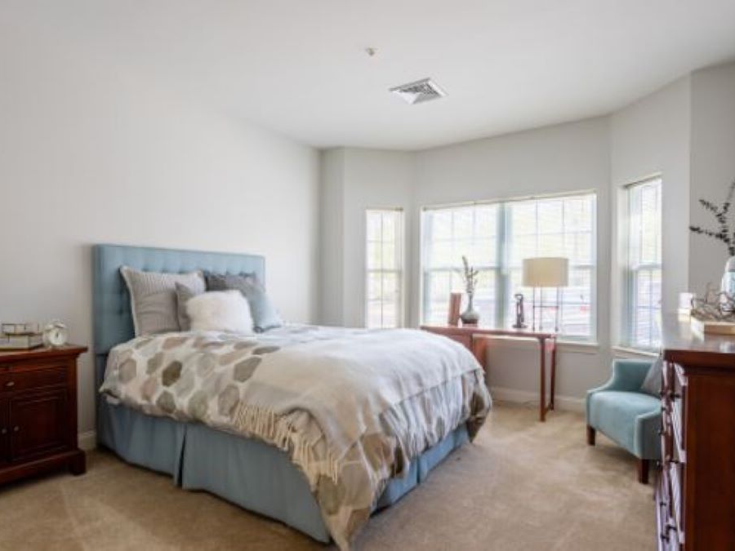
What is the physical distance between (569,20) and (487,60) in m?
0.58

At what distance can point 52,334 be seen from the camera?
8.55 ft

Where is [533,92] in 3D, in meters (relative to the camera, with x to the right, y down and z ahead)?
(1.34, -1.47, 3.61)

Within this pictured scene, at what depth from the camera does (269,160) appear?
4.52 metres

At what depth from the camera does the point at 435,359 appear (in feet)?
8.90

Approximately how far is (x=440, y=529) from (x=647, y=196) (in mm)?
3244

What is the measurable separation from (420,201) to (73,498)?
4080 mm

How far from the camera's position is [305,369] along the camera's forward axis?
2.09 m

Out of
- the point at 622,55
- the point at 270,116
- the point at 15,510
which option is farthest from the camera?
the point at 270,116

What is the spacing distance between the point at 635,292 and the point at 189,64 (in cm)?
406

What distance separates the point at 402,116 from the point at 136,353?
2957mm

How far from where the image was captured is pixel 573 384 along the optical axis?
168 inches

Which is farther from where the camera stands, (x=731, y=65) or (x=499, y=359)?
(x=499, y=359)

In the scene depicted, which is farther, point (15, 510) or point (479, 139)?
point (479, 139)

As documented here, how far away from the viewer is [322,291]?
513cm

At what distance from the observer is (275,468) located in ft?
6.97

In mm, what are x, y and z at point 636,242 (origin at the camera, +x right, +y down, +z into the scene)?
(2374, -288, 3975)

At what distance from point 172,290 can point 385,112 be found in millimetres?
2370

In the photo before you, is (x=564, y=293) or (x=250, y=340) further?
(x=564, y=293)

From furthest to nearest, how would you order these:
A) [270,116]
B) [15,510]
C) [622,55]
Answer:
1. [270,116]
2. [622,55]
3. [15,510]

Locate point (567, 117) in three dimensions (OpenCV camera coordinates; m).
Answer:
(1.85, -1.46, 4.15)

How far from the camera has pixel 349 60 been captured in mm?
3104

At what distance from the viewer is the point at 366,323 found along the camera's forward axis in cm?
505
